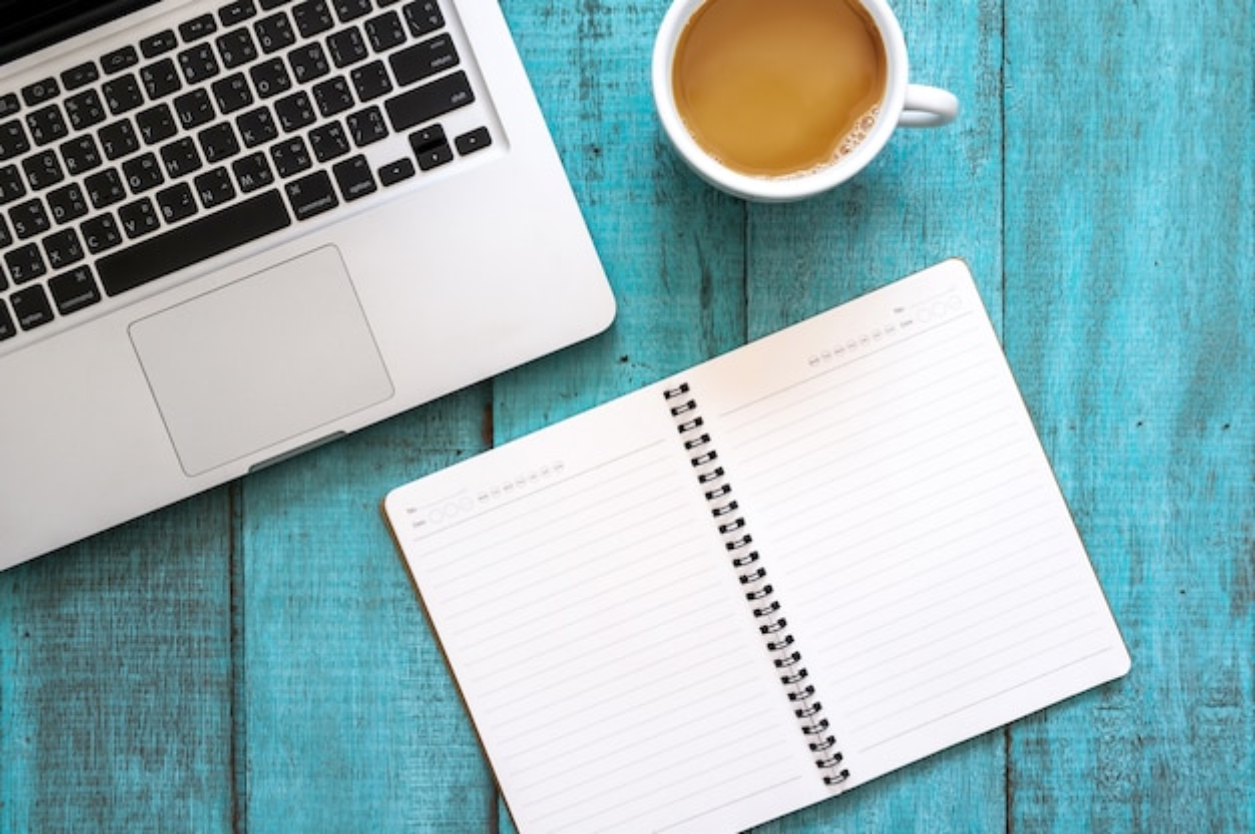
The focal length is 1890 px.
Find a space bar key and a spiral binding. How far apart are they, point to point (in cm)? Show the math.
Space bar key: at (193, 243), depth: about 86.7 cm
Spiral binding: at (756, 580), depth: about 90.1 cm
Offset in the image plane: about 30.4 cm
Depth offset = 90.1 - 86.7 = 3.4 cm
Total distance = sqrt(offset in the image plane^2 + depth offset^2) = sqrt(30.4^2 + 3.4^2) = 30.6 cm
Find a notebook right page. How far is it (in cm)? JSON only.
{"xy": [911, 522], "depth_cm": 90.4}
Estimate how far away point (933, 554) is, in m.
0.904
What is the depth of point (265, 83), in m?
0.863
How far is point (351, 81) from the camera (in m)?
0.861
